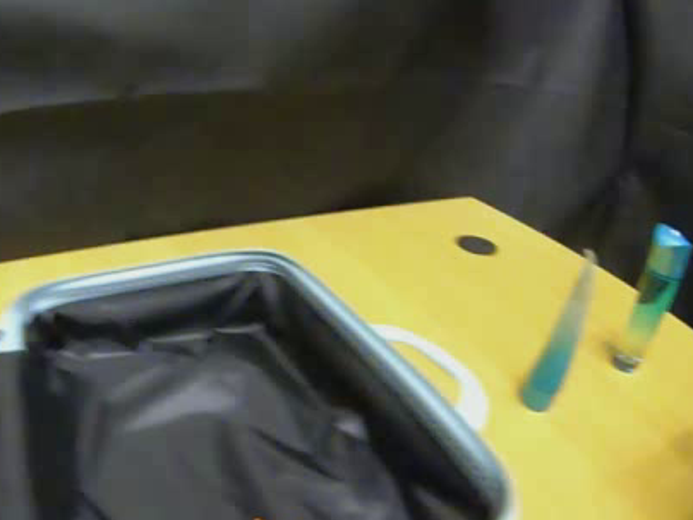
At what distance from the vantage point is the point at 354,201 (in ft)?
2.270

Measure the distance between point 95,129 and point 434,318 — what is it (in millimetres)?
379

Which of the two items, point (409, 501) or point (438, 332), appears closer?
point (409, 501)

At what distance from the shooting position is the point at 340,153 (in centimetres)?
64.7

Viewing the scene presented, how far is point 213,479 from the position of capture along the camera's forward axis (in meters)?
0.279

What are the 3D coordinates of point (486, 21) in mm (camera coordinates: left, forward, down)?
(-232, 686, -364)

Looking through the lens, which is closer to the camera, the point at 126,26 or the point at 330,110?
the point at 126,26

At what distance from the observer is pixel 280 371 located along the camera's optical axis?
37.7 cm

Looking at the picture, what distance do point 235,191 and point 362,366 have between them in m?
0.327

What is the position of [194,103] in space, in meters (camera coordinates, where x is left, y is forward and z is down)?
(0.143, 0.521, -0.182)

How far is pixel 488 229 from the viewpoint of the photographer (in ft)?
2.324

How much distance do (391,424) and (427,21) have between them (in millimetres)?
558

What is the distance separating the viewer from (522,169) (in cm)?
84.2

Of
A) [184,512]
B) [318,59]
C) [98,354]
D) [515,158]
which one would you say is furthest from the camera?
[515,158]

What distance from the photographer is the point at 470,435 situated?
0.915ft

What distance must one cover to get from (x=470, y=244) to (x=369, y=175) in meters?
0.156

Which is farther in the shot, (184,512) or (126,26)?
(126,26)

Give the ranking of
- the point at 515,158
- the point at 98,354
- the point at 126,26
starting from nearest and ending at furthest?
the point at 98,354
the point at 126,26
the point at 515,158

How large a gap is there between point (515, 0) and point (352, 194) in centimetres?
43.3

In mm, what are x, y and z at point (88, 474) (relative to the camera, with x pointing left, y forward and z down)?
(137, 258, 139)

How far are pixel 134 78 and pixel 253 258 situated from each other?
243mm

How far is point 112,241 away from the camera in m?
0.536

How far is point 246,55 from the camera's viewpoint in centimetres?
53.1
